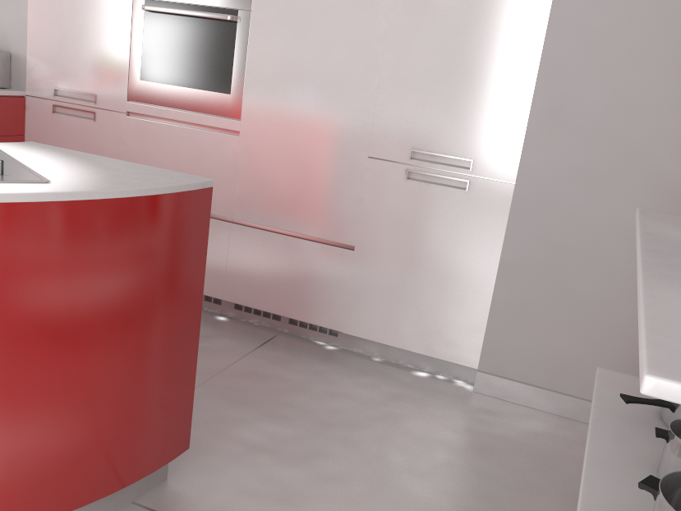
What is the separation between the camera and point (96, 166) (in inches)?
72.3

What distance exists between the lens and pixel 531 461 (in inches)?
98.0

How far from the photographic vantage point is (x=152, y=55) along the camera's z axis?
10.7 ft

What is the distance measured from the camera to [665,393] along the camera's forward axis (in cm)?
81

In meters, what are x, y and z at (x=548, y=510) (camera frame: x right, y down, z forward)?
(0.63, 0.77, 2.21)

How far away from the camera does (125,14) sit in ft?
10.7

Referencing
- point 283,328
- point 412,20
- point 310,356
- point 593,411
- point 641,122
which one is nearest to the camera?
point 593,411

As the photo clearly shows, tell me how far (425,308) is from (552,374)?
559 mm

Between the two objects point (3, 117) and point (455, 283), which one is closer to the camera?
point (455, 283)

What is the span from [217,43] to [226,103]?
0.25 meters

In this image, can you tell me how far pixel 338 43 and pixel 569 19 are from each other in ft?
2.91

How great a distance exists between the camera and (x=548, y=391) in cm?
287

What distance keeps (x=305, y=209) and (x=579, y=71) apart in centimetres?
121

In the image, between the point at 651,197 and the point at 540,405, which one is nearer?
the point at 651,197

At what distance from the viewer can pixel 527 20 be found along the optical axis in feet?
8.75

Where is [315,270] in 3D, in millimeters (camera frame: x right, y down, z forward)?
(-111, 67, 3167)

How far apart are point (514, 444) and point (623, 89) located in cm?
131

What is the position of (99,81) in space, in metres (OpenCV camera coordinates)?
(-1.12, -0.81, 3.39)

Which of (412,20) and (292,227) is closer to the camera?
(412,20)

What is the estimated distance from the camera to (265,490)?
210 cm

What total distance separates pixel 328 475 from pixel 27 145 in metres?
1.30

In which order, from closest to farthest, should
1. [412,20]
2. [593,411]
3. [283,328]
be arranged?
[593,411]
[412,20]
[283,328]

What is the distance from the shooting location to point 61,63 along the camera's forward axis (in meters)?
3.45
